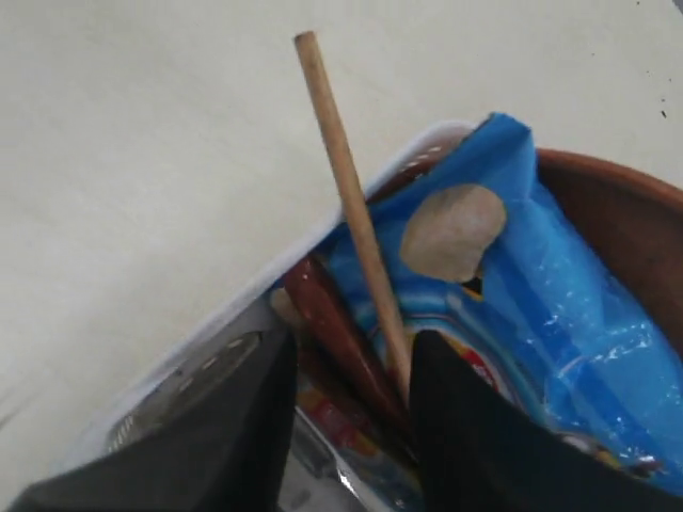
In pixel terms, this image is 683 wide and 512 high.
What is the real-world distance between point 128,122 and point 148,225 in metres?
0.042

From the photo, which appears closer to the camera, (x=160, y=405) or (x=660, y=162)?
(x=160, y=405)

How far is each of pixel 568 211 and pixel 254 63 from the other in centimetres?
14.6

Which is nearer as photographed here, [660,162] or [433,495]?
[433,495]

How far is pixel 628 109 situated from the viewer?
296mm

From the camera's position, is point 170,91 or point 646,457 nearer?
point 646,457

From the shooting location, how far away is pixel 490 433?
0.246 ft

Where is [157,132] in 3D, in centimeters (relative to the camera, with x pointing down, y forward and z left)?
(-4.1, 21.1, 7.3)

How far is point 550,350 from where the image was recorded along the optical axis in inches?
5.40

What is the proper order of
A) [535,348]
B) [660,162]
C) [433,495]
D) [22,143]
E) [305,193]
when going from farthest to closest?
[660,162], [305,193], [22,143], [535,348], [433,495]

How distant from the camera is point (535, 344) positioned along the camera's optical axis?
13.8 cm

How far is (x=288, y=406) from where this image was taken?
0.107m

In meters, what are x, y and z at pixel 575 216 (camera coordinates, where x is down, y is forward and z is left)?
(-0.005, 0.144, -0.064)

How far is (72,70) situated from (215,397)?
0.558 feet

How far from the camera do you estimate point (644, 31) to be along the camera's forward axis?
30.6 cm

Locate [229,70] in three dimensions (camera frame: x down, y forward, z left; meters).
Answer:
(-0.069, 0.223, 0.047)

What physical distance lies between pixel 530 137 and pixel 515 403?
7.8 centimetres

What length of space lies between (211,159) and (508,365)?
13.9cm

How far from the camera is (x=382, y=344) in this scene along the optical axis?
0.169 meters

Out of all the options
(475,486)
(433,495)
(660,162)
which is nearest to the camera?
(475,486)

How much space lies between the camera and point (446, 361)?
3.92 inches

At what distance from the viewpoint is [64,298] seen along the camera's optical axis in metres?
0.194
